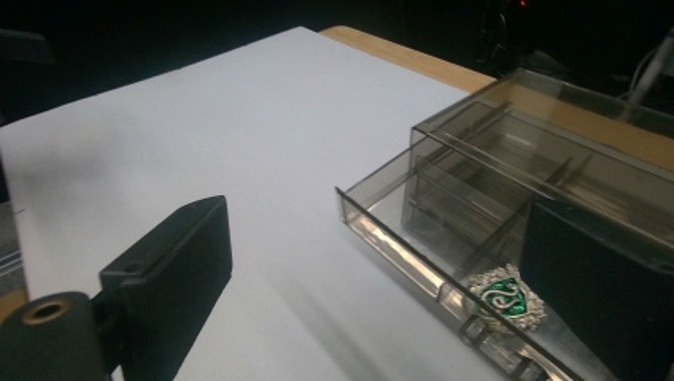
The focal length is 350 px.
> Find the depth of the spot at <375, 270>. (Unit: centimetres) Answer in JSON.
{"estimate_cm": 27.1}
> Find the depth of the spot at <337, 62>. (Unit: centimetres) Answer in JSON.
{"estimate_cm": 55.3}
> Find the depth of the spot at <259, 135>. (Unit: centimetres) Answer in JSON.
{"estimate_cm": 41.6}
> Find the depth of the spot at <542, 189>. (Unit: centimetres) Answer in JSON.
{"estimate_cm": 18.8}
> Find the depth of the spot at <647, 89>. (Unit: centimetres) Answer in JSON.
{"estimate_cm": 129.3}
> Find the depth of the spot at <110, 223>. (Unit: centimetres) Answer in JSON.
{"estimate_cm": 32.2}
